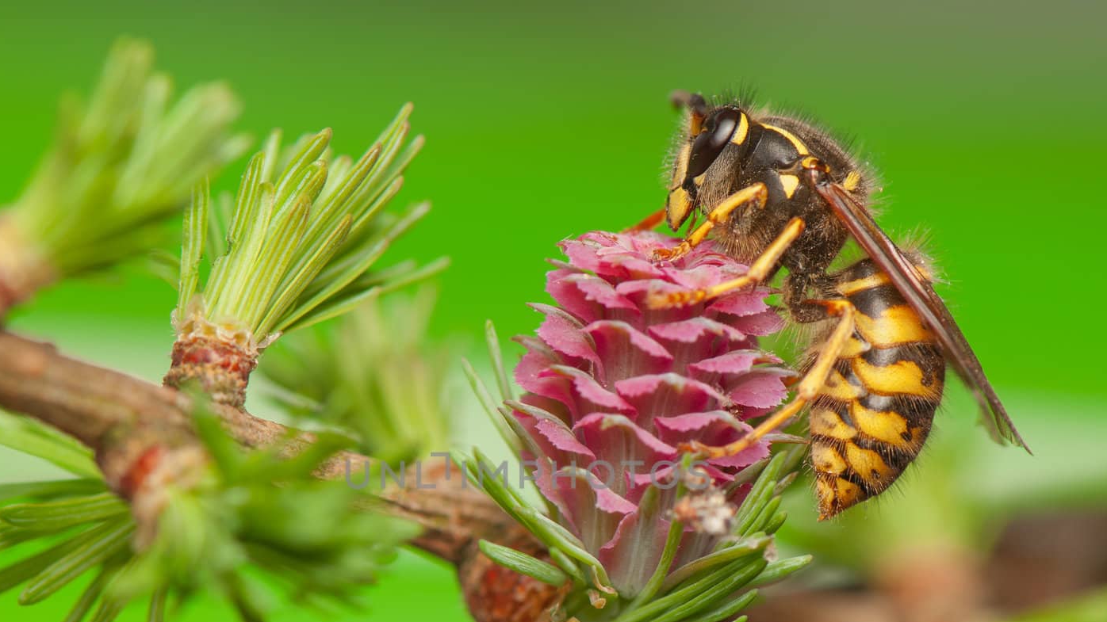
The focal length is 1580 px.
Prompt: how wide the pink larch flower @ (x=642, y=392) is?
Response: About 0.008 metres.

